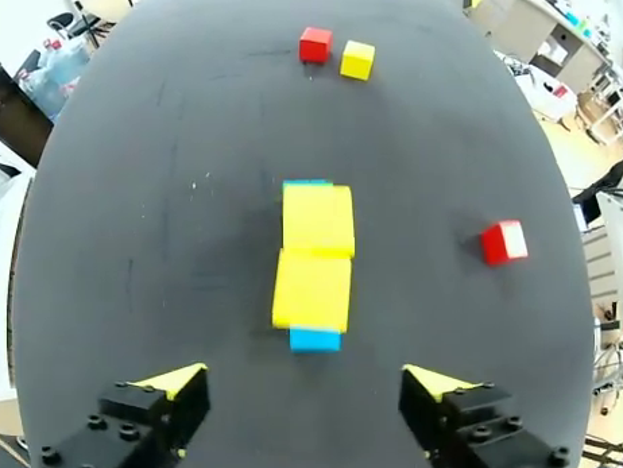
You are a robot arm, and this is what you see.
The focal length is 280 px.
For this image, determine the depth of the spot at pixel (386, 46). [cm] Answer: 31
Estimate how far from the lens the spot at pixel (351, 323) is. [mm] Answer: 196
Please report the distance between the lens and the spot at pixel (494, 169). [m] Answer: 0.25
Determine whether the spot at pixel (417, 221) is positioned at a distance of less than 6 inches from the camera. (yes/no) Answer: No.
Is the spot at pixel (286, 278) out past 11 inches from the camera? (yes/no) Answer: No.
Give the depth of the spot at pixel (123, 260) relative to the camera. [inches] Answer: 8
